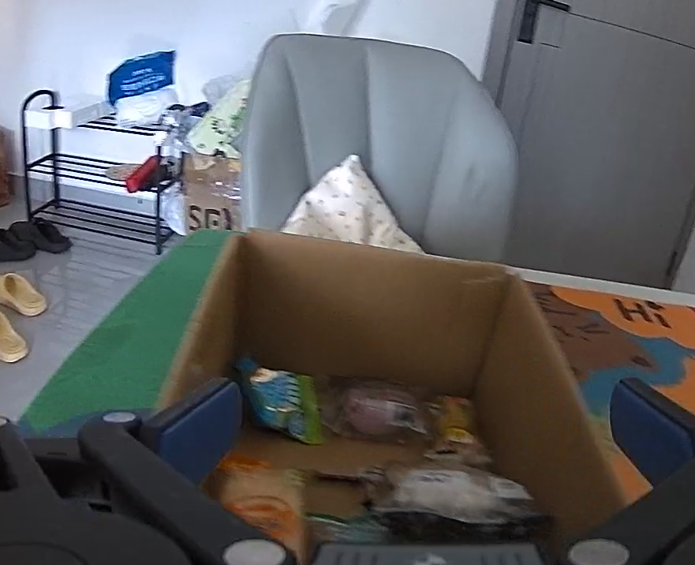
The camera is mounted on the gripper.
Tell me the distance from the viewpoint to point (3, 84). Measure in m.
Approximately 2.05 metres
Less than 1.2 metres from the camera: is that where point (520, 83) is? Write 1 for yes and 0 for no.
0
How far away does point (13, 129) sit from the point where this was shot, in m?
Approximately 2.13 metres
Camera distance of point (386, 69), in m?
Approximately 0.92 metres
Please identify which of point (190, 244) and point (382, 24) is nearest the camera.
Point (190, 244)
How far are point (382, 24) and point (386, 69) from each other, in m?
Approximately 0.95 metres
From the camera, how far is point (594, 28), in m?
Approximately 1.63 metres
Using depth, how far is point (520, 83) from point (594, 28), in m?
Approximately 0.31 metres
